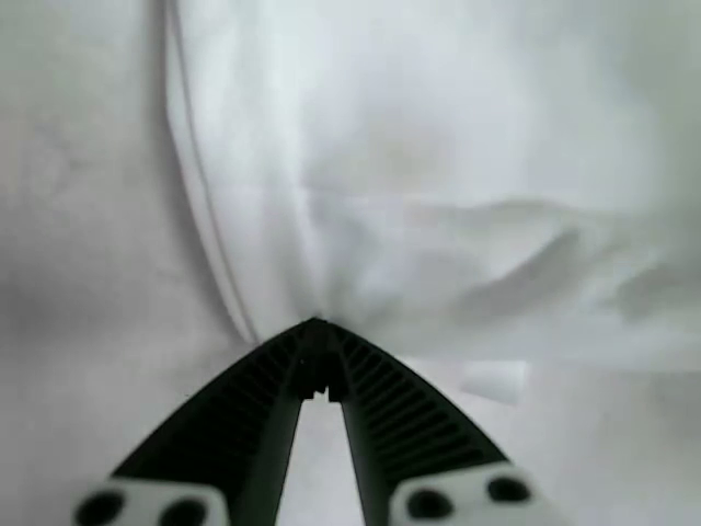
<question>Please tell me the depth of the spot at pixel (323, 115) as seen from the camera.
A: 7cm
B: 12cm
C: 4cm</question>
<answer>B</answer>
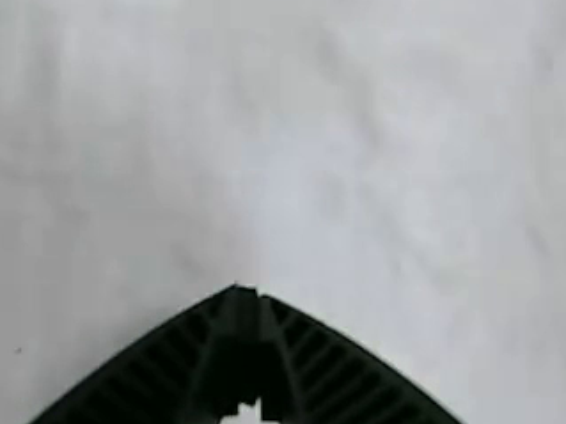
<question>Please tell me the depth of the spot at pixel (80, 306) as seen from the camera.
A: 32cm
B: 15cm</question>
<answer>B</answer>
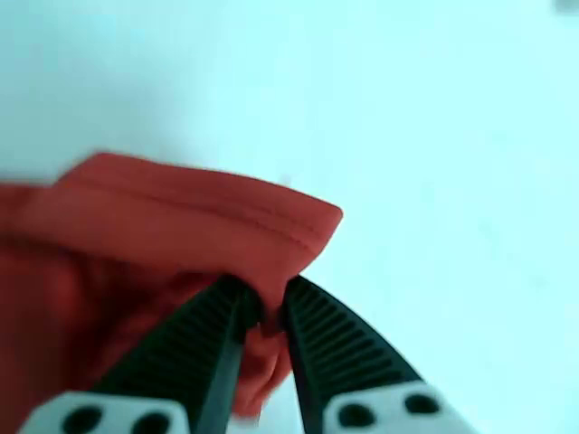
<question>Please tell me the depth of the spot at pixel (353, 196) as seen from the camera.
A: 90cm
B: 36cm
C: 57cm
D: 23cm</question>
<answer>D</answer>
